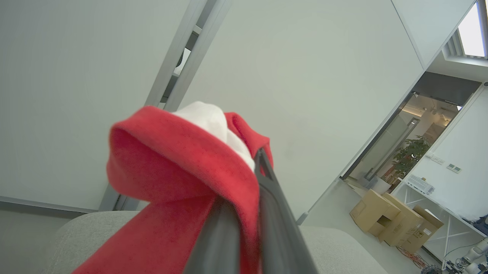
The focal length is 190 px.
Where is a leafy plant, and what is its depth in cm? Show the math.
Position in the image: (414, 152)
Endpoints: (395, 170), (422, 138)
Size in the image = √((422 - 395)² + (170 - 138)²) = 42 px
Real size ≈ 81.0 cm
Distance = focal length · real size / size in the image = 190 · 81.0 / 42 = 366.4 cm
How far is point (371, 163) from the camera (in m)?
4.05
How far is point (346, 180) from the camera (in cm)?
387.8
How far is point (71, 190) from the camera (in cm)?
57.1
